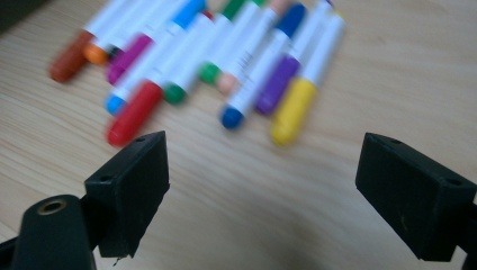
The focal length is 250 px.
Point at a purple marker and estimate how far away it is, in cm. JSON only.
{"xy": [285, 70], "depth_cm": 16.4}
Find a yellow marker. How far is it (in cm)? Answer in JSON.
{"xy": [295, 104], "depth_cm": 14.8}
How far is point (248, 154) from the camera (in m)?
0.149
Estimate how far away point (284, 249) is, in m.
0.121
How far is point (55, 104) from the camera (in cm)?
17.7
